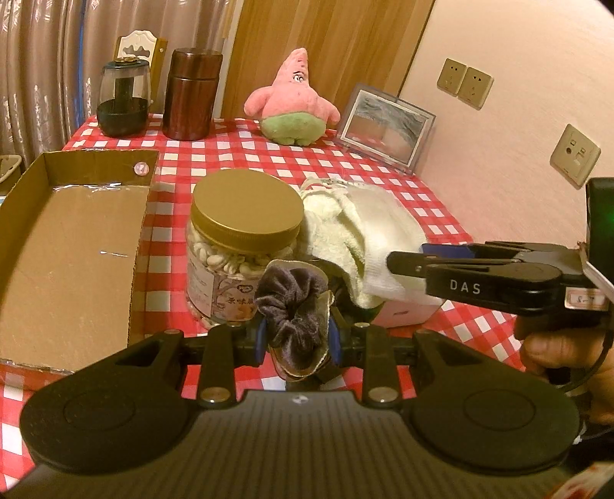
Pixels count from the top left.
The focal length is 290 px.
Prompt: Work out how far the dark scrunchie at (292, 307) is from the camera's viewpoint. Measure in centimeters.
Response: 14.1

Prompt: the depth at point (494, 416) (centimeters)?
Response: 4.3

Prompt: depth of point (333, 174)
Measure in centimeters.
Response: 57.6

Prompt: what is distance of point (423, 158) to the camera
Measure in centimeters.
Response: 68.5

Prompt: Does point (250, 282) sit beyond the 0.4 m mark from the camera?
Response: no

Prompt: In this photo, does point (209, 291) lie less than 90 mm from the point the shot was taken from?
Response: no

